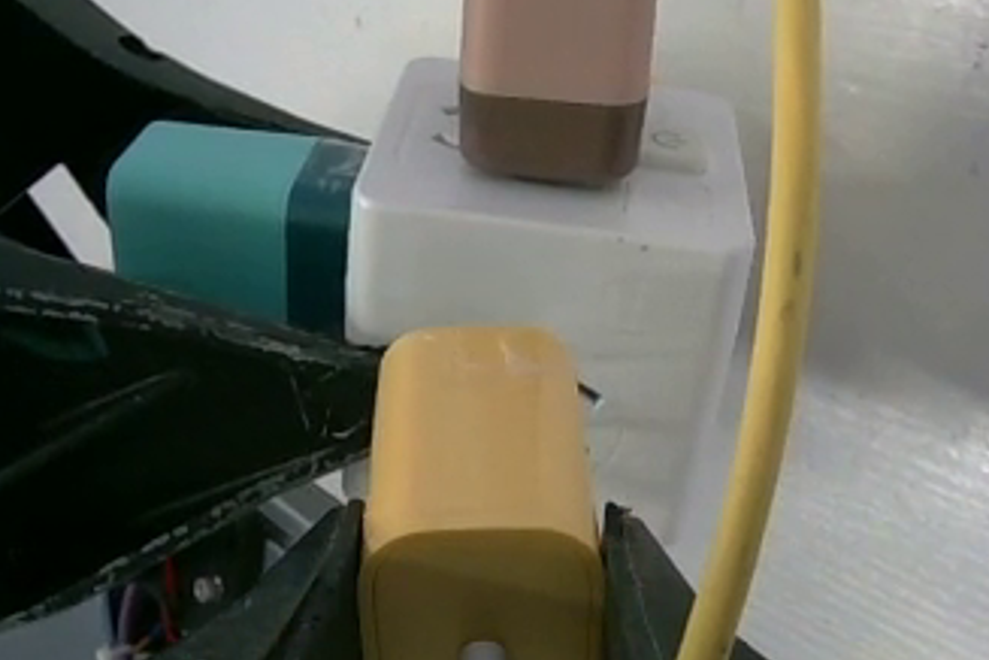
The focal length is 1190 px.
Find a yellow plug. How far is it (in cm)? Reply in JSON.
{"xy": [482, 534], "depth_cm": 12.6}
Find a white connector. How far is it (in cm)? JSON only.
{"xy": [636, 264], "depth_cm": 17.0}
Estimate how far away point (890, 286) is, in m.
0.25
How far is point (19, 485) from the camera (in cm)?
19.0
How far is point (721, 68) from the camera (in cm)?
28.2
